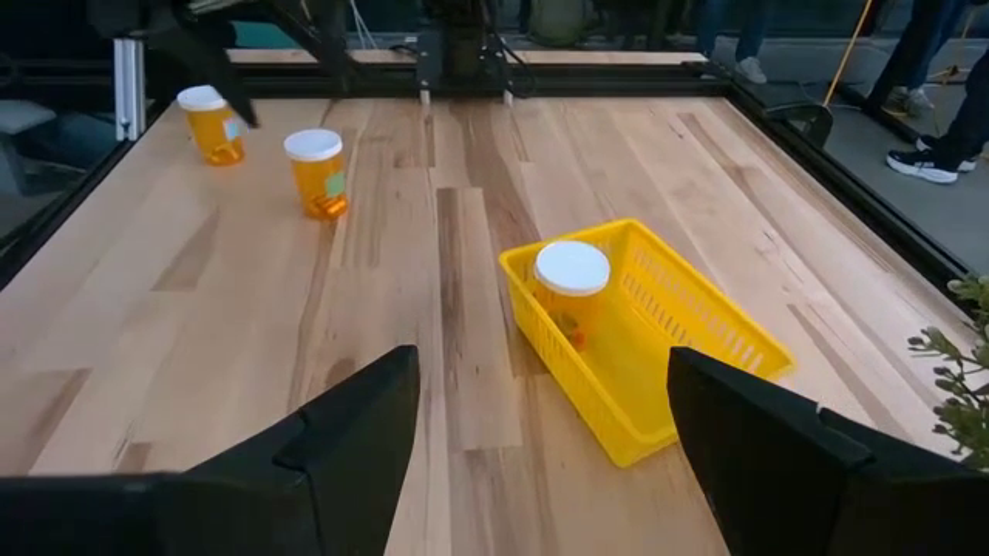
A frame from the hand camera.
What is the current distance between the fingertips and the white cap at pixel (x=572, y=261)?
20.3 centimeters
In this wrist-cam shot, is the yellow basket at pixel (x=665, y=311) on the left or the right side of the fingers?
Right
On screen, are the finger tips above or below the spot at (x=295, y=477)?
Above
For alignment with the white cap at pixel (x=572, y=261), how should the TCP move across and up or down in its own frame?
3.1 centimeters right, 4.2 centimeters down
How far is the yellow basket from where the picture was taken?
35.1 centimeters
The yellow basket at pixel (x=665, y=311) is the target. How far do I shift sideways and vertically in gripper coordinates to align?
10.2 centimeters right, 8.8 centimeters down
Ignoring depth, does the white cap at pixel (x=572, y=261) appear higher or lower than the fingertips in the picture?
Higher
